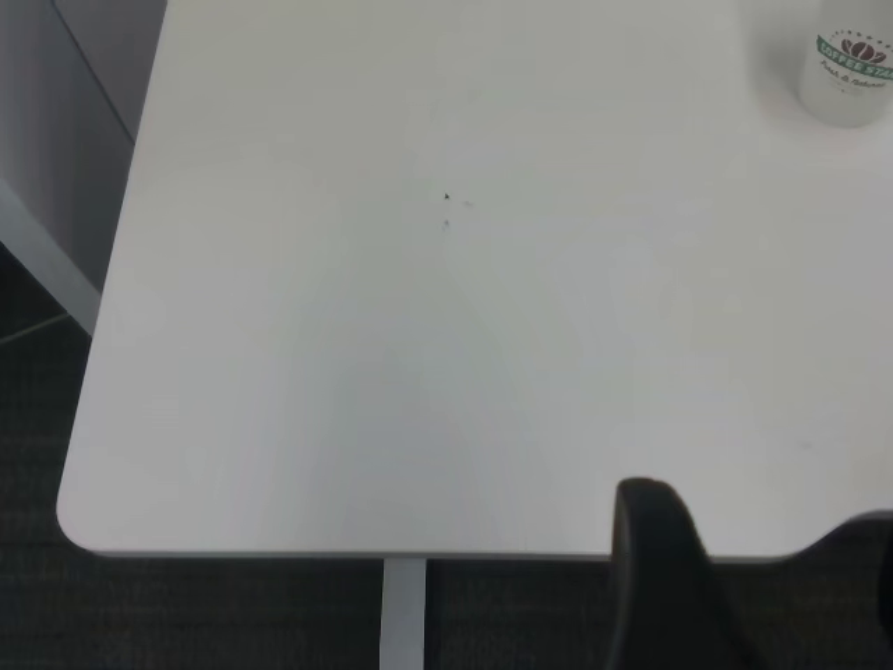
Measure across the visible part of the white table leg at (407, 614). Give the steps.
Actual size: about 6.1 cm
Edges: (381, 614), (424, 614)
Size in the image = 424 - 381 = 43 px
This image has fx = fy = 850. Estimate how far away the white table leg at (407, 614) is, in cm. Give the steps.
Depth = focal length * actual size / size in the image = 850 * 6.1 / 43 = 120.6 cm
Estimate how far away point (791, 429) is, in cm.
48.6
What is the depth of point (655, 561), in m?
0.10
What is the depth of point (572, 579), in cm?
123.6
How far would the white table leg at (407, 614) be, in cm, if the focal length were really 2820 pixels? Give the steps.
Depth = focal length * actual size / size in the image = 2820 * 6.1 / 43 = 400.0 cm
